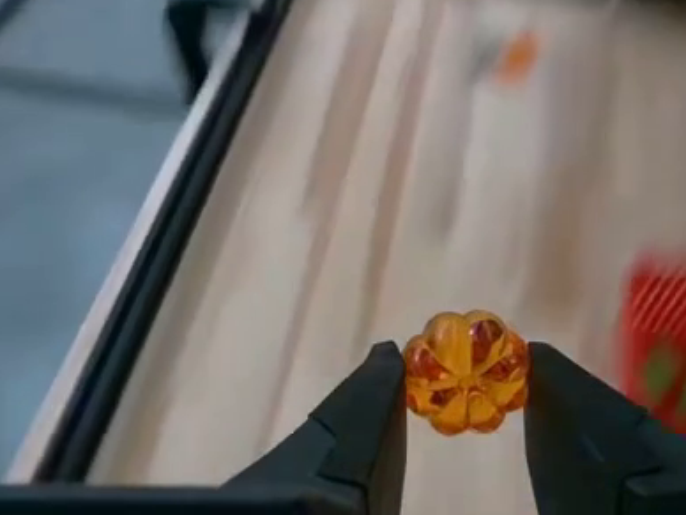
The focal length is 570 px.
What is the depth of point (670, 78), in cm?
51.6
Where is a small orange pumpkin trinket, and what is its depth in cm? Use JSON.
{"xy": [465, 374], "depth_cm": 10.1}
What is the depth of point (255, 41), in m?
0.50
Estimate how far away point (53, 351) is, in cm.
124.3
